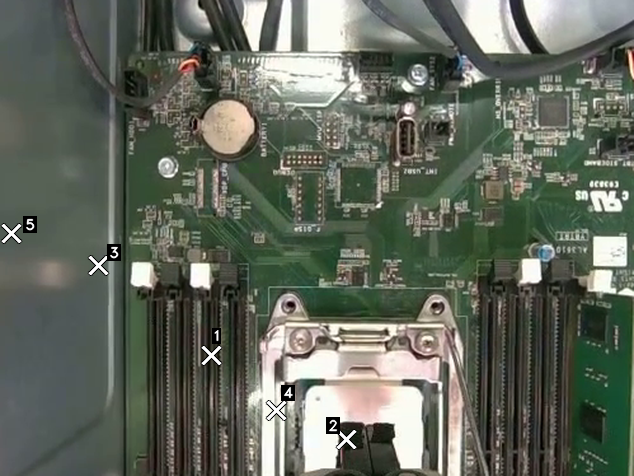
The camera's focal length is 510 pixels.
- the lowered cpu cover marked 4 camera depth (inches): 7.4
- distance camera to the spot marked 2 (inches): 5.7
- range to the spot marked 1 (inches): 7.5
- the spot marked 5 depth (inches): 5.2
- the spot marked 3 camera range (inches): 7.1
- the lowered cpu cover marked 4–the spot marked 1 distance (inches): 1.3
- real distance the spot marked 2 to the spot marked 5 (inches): 4.2
